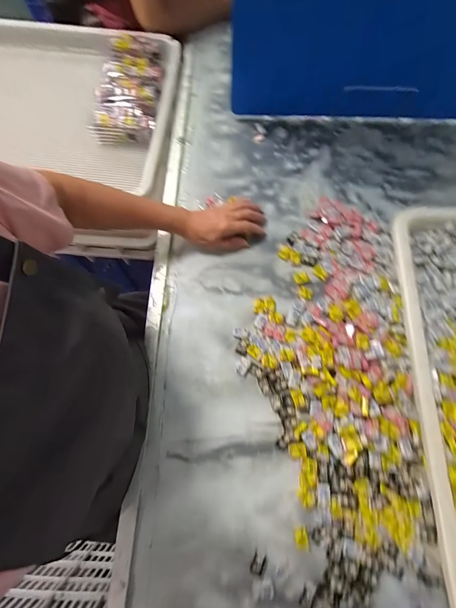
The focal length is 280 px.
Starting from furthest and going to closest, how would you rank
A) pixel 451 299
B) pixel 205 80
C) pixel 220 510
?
pixel 205 80, pixel 451 299, pixel 220 510

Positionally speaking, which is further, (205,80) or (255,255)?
(205,80)

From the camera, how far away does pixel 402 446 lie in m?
0.424

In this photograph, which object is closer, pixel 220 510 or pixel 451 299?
pixel 220 510

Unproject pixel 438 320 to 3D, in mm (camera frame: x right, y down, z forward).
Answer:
(351, 28, 472)

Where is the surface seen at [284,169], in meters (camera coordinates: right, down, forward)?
(0.123, -0.293, 0.616)

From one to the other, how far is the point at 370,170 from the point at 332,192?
4.41 inches

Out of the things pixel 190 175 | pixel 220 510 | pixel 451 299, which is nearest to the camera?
pixel 220 510

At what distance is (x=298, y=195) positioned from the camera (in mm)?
592

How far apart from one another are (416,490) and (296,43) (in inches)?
25.82

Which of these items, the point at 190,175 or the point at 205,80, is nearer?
the point at 190,175

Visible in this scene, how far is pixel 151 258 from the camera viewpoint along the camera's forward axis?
2.417ft

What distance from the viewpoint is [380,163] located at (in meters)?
0.623

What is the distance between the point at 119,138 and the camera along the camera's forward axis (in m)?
0.638

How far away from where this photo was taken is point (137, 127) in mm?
619

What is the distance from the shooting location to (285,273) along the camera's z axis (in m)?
0.539

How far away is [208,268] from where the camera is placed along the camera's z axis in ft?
1.766

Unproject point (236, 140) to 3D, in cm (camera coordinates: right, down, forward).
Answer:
(1.8, -36.2, 62.7)

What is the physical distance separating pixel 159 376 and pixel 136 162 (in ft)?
1.588

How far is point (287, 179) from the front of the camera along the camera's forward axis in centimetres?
60.6

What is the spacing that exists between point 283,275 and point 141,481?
16.32 inches

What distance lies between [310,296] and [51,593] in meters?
0.927

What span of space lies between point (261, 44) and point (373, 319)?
453 millimetres
